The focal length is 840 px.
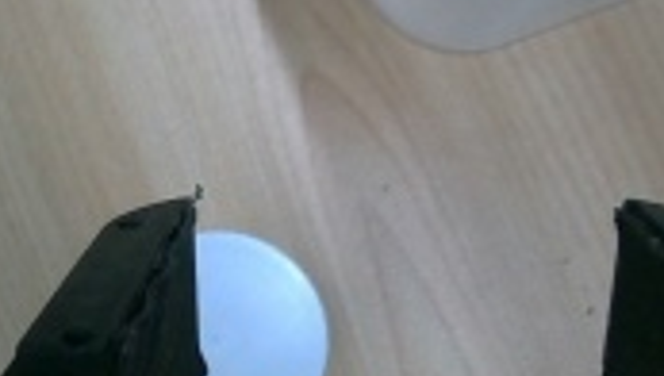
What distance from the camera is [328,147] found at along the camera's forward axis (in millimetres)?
212

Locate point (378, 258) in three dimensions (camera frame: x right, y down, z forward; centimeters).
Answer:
(1.2, 1.8, 21.0)

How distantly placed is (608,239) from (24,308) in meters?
0.15

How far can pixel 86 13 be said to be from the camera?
8.21 inches

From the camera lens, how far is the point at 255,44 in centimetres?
21.2

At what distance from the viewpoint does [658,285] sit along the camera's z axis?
8.9 centimetres

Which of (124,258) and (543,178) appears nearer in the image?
(124,258)

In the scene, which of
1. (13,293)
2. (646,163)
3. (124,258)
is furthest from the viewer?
(646,163)

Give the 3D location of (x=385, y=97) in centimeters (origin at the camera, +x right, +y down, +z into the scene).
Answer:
(1.4, -2.3, 21.5)

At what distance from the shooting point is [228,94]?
0.690 feet

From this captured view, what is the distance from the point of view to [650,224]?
9.4 centimetres

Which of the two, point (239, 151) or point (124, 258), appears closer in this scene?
point (124, 258)

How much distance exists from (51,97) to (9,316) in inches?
2.13

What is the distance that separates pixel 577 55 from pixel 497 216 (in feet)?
0.16

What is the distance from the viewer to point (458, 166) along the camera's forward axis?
21.5cm

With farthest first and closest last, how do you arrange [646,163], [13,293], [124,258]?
[646,163] > [13,293] > [124,258]

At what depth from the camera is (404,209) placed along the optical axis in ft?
0.70

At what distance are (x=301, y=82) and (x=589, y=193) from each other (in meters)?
0.08

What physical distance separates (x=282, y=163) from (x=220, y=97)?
0.88 inches

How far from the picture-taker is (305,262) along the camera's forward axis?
208mm

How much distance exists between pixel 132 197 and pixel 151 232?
11.4 centimetres

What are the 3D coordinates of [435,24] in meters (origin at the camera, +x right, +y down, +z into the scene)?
(0.027, -0.042, 0.218)
